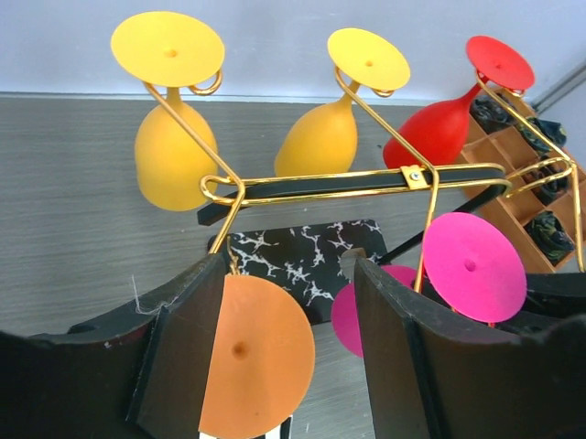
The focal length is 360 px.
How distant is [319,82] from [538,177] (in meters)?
0.434

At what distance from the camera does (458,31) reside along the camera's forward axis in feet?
1.965

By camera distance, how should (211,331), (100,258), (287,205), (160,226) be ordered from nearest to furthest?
1. (211,331)
2. (100,258)
3. (160,226)
4. (287,205)

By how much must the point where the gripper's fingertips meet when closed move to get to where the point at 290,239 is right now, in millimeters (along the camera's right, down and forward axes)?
(-1, 8, 356)

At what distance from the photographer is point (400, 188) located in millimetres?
255

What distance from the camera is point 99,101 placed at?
532 mm

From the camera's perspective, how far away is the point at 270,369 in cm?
17.1

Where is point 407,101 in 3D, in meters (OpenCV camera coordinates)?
(0.232, -0.242, 0.722)

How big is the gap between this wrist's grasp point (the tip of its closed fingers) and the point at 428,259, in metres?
0.114

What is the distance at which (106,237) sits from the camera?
0.455m

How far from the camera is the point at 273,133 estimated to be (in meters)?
0.597

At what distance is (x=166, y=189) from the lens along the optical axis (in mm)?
328

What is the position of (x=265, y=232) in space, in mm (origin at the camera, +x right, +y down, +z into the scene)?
(-39, 16, 499)

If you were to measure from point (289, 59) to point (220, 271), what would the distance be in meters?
0.518

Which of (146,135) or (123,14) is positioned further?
(123,14)

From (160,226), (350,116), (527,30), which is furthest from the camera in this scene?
(527,30)

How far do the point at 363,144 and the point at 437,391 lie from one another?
0.608 meters

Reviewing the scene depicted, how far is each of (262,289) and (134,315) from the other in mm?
106

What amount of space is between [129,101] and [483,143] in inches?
24.78

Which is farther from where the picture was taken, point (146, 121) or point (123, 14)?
point (123, 14)

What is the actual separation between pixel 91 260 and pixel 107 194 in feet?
0.304

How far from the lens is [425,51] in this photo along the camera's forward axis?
0.626 metres

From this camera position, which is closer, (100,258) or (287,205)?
(100,258)

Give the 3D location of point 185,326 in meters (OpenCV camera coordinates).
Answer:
(-0.029, 0.028, 0.095)

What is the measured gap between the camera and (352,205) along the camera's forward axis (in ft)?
1.906

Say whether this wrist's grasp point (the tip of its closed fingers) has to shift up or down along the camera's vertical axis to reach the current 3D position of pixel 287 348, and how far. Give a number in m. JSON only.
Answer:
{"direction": "down", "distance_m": 0.046}

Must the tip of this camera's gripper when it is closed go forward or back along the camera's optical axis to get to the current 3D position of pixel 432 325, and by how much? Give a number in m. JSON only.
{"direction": "back", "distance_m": 0.072}
